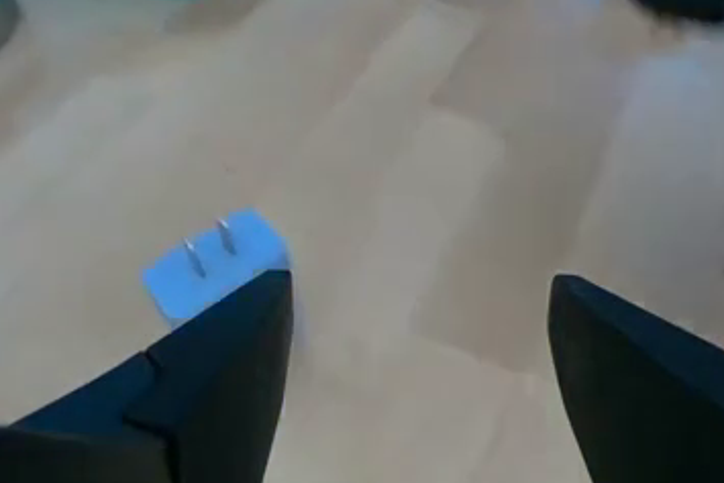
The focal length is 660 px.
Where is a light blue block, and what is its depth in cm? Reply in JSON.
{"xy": [184, 282], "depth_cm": 22.0}
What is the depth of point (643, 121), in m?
0.349
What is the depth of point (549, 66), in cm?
38.3
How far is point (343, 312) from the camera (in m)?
0.273
